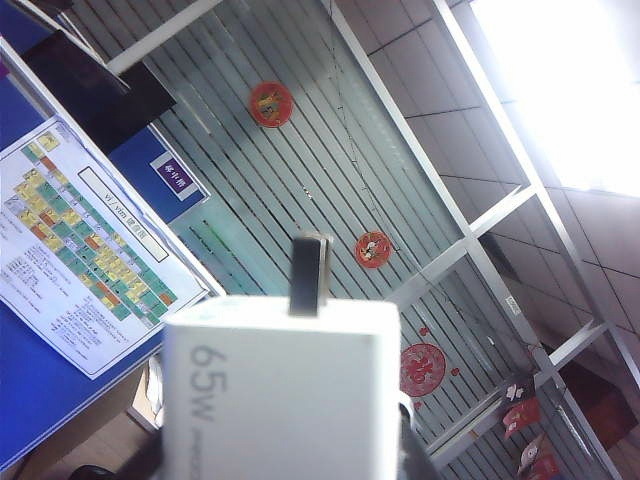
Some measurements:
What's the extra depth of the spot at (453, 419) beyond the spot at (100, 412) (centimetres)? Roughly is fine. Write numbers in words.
sixty-nine centimetres
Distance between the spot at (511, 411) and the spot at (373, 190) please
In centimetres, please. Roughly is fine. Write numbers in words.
one hundred twenty-six centimetres
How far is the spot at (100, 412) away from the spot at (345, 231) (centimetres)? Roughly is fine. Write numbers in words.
one hundred twelve centimetres
